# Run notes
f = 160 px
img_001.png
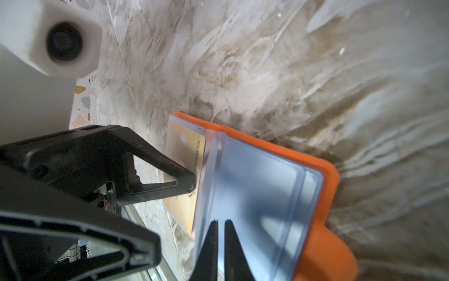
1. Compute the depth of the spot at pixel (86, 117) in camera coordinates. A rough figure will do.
56 centimetres
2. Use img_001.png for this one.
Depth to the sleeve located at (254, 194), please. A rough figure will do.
9 centimetres
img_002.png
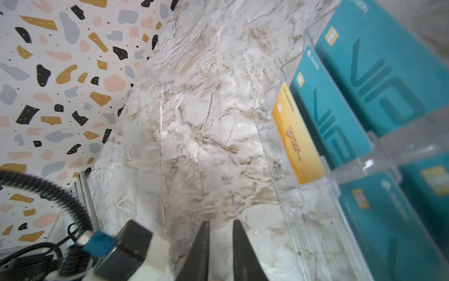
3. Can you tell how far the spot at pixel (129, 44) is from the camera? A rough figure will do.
50 centimetres
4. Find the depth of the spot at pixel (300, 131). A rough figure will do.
13 centimetres
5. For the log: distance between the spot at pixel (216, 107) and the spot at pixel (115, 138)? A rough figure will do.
37 centimetres
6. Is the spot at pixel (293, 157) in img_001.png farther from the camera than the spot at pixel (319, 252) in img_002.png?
no
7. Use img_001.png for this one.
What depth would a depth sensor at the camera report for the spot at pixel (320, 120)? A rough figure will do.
8 centimetres
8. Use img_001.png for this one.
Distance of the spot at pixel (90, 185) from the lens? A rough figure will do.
12 centimetres
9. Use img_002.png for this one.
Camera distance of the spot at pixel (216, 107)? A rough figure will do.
28 centimetres
